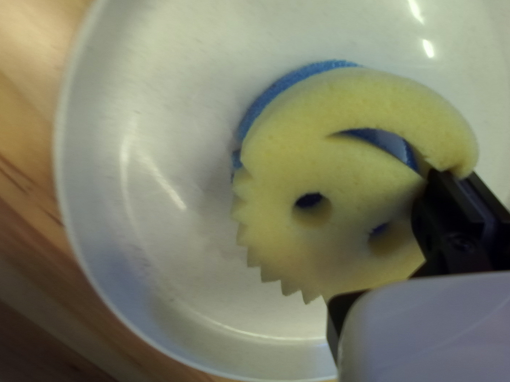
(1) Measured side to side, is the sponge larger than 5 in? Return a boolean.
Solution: False
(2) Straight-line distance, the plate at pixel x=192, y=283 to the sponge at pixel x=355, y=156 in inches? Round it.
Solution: 4 in
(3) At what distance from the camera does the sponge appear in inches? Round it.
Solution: 5 in
